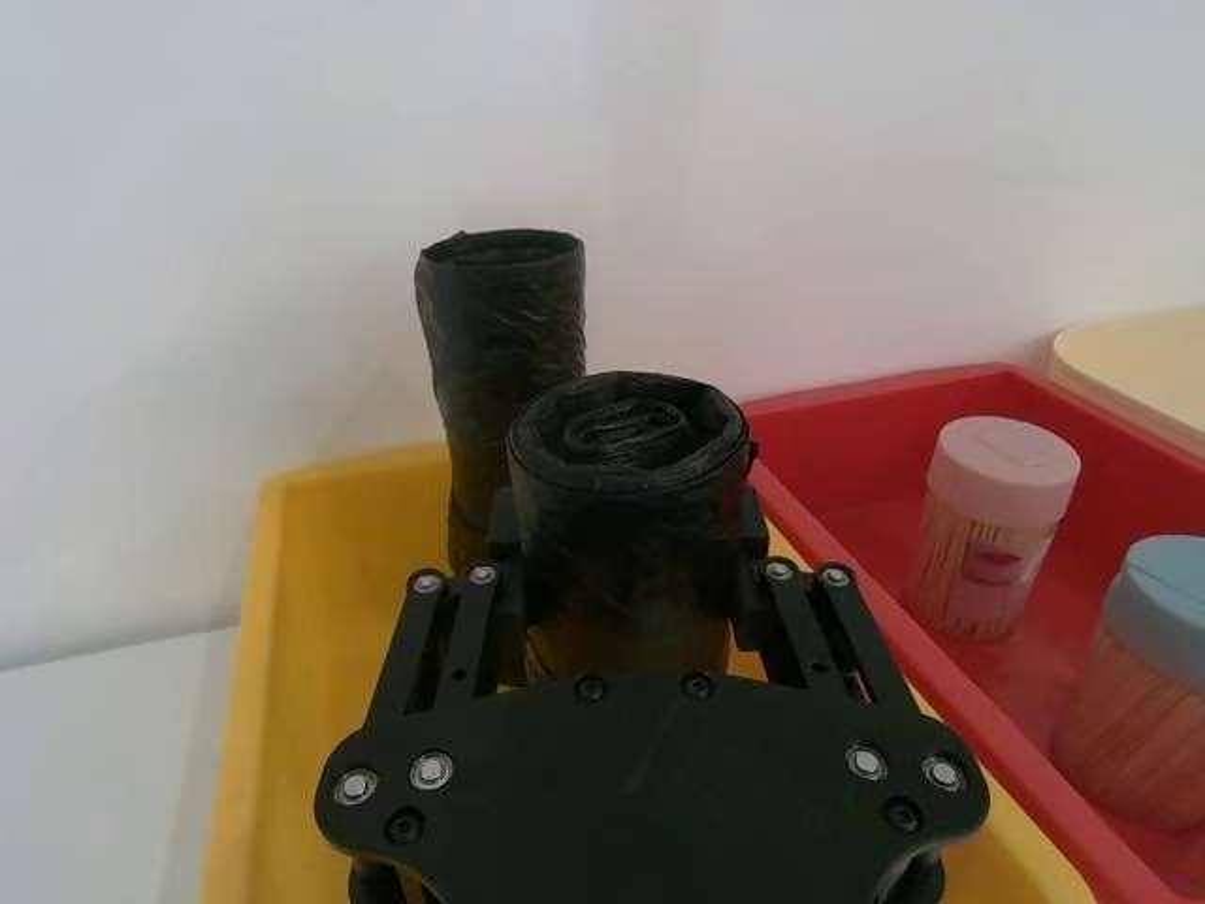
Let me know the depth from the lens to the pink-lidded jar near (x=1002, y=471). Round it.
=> roughly 0.28m
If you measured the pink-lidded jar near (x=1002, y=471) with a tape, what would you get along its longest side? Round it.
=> roughly 0.09m
